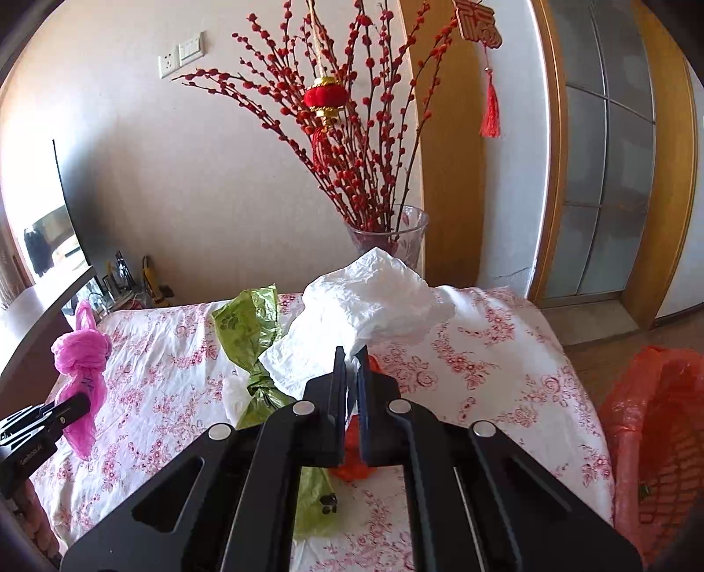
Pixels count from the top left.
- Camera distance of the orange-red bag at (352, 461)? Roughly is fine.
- 15 cm
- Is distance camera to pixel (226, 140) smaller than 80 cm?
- Yes
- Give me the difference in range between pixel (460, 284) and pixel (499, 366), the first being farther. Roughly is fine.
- 54 cm
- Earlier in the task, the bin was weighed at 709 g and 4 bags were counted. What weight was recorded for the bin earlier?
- 709 g.
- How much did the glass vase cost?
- Can't tell from the photo.
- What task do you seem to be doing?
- Picking up or sorting plastic bags.
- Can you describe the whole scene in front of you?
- A table covered with a white cloth with a reddish floral print stands against a wall, with several thin, crumpled bags on or above it. Behind it is a clear vase of branches with red berries and hanging red ornaments. A red-lined basket is on the right, and a second gripper holding something pink is on the left.
